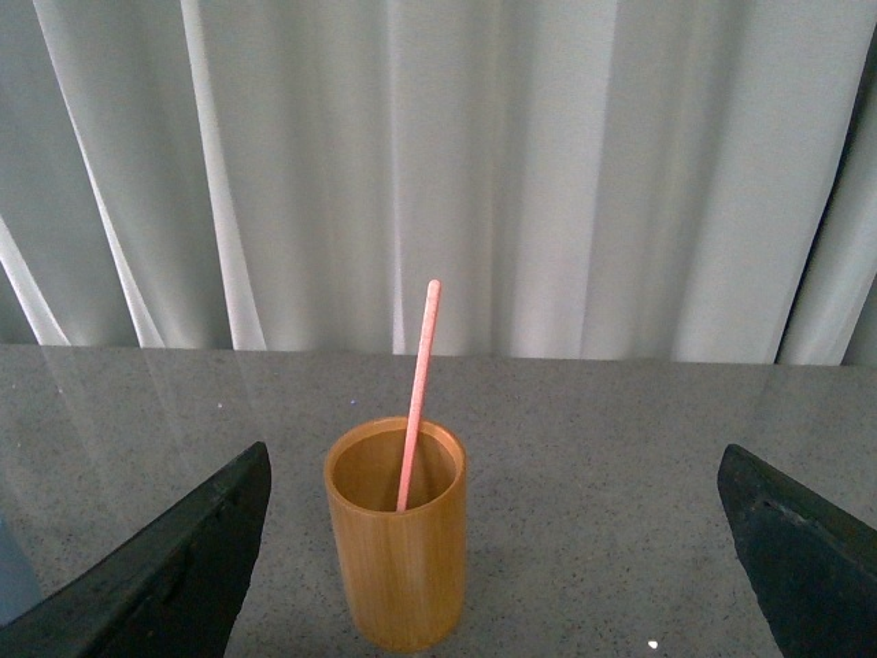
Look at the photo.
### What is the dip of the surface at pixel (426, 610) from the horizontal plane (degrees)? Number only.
89

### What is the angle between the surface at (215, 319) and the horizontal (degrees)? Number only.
87

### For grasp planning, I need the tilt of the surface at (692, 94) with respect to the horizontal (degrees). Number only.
85

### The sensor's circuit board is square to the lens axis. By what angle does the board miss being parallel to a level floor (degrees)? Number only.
61

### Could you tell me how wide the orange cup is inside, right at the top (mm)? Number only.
76

